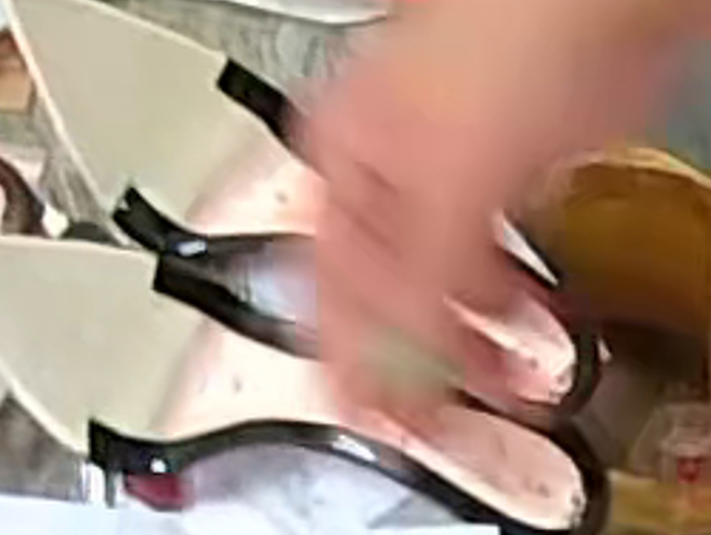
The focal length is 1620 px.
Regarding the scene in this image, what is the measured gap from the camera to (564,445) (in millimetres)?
573

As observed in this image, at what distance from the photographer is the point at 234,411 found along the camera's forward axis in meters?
0.571

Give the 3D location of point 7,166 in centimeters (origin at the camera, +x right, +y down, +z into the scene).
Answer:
(-13.0, -3.7, 61.5)

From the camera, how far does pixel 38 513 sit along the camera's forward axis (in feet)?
1.864

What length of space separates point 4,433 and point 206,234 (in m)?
0.101

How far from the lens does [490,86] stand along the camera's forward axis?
390mm

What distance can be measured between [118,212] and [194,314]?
50 millimetres

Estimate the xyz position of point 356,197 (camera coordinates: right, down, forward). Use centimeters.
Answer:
(0.0, -1.7, 39.3)

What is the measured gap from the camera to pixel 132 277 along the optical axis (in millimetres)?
561

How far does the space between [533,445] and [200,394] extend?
11.8 centimetres

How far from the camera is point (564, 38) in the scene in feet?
1.269

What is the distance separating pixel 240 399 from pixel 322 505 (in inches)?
1.86

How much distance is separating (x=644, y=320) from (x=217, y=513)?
2.578ft

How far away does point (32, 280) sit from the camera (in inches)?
20.77

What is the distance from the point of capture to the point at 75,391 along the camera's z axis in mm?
540

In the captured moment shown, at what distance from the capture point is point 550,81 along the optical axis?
38.9 cm

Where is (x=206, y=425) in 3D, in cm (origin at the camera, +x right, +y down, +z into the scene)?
(-5.2, 5.5, 56.5)
